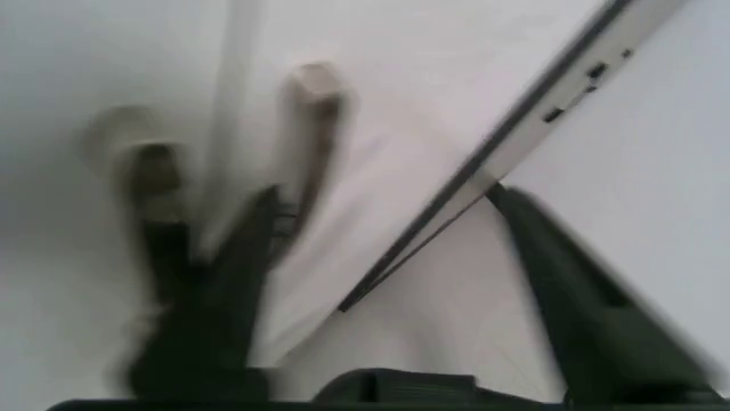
**Question:** Looking at this photo, is the surface at (566,180) farther from the camera than the surface at (657,155)?
**Answer:** yes

**Question:** Does the gap between the lens and the surface at (411,328) exceed 2000mm?
**Answer:** no

**Question:** I want to know how far the surface at (478,305) is from the camera. Answer in mm. Digits only.
**Answer:** 1053

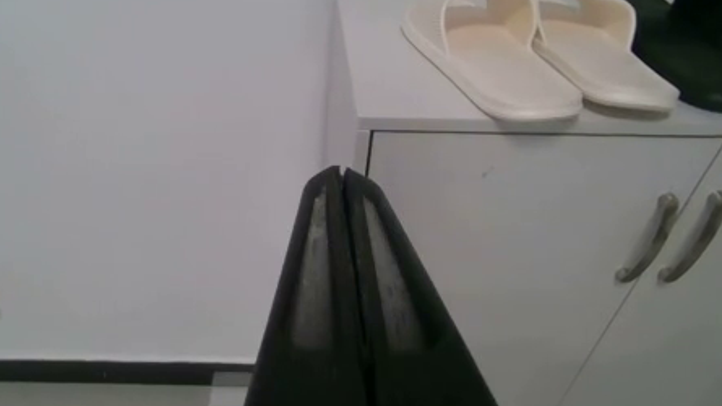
**Question:** Looking at this photo, is the surface at (495,351) farther from the camera than the cabinet located at (513,220)?
**Answer:** yes

**Question:** Does the gap between the lens and the surface at (412,116) exceed 500mm?
**Answer:** no

**Question:** I want to know how far the surface at (65,44) is from the camera. Answer in mm. Digits only.
**Answer:** 490

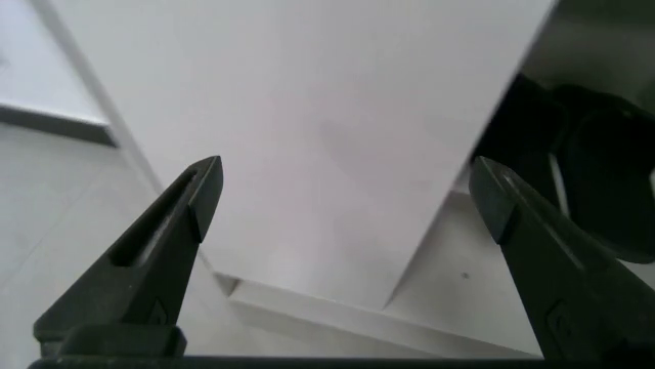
**Question:** Does the gap between the lens and the surface at (215,349) exceed 300mm?
**Answer:** yes

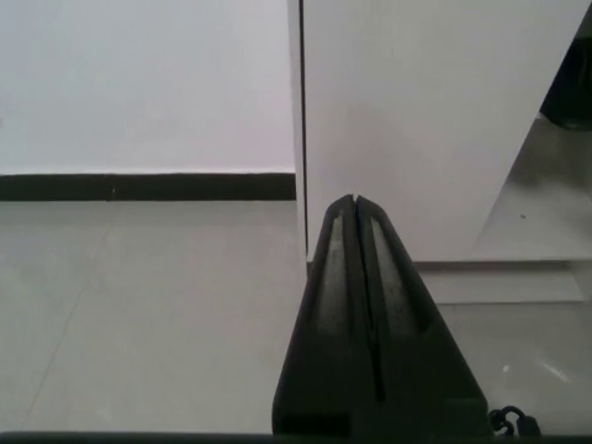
**Question:** Does the gap between the lens and the surface at (173,122) exceed 1000mm?
**Answer:** no

